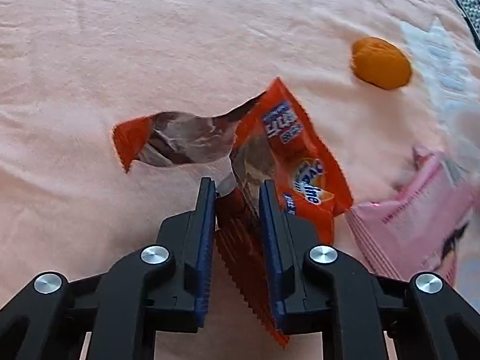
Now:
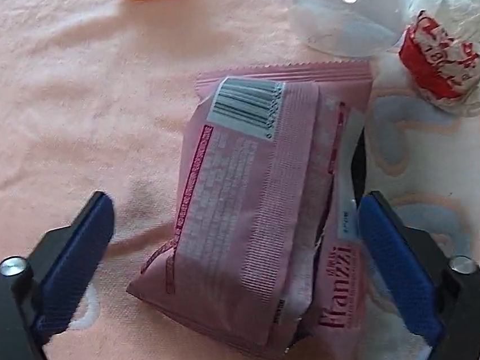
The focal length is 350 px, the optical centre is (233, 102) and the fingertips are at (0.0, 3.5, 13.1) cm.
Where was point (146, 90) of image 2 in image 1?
[378, 156]
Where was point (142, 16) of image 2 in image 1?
[367, 96]
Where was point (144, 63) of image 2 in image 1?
[374, 134]
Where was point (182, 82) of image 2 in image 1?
[397, 158]
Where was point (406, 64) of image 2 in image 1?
out of view
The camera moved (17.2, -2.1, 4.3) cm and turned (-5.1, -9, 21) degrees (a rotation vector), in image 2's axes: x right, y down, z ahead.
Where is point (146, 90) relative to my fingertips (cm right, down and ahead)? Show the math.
In image 1: (378, 156)
Lens distortion: large, but it mostly cancels out here
Without the rotation = (378, 156) rotated by (5.1, 9, -21) degrees = (451, 58)
Parallax in x = 451 - 146 = 305 px
Pixels from centre = 451 - 233 = 218 px
Depth = (focal length · move right - pixels from centre · move ahead) / parallax = (350 · 17.2 - 218 · 4.3) / 305 = (6020 - 937.4) / 305 = 5082.6 / 305 = 16.7 cm
Right of the camera = (x - centre x) · depth / focal length = (146 - 233) · 16.7 / 350 = -4.2 cm
Down from the camera = (y - centre y) · depth / focal length = (90 - 102) · 16.7 / 350 = -0.6 cm
From the fingertips = (right, down, depth) - fingertips = (-4.2, -0.6, 16.7) - (0.0, 3.5, 13.1) = (-4.2, -4.1, 3.6) cm
Would closing now pinch that exact spot? no
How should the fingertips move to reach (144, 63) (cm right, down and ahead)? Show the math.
In image 1: (374, 134)
Lens distortion: small
Without the rotation = (374, 134) rotated by (5.1, 9, -21) degrees = (439, 37)
Parallax in x = 439 - 144 = 295 px
Pixels from centre = 439 - 233 = 206 px
Depth = (focal length · move right - pixels from centre · move ahead) / parallax = (350 · 17.2 - 206 · 4.3) / 295 = (6020 - 885.8) / 295 = 5134.2 / 295 = 17.4 cm
Right of the camera = (x - centre x) · depth / focal length = (144 - 233) · 17.4 / 350 = -4.4 cm
Down from the camera = (y - centre y) · depth / focal length = (63 - 102) · 17.4 / 350 = -1.9 cm
From the fingertips = (right, down, depth) - fingertips = (-4.4, -1.9, 17.4) - (0.0, 3.5, 13.1) = (-4.4, -5.4, 4.3) cm
Would closing now pinch that exact spot? no
